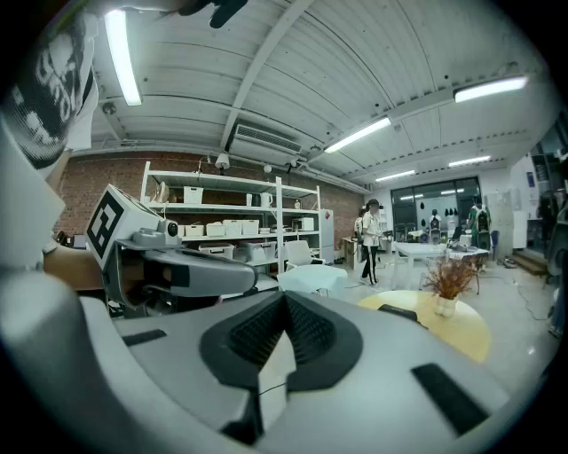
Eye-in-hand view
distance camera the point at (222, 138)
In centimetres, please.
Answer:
198
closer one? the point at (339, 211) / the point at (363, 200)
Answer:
point at (339, 211)
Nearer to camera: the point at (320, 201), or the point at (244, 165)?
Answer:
point at (244, 165)
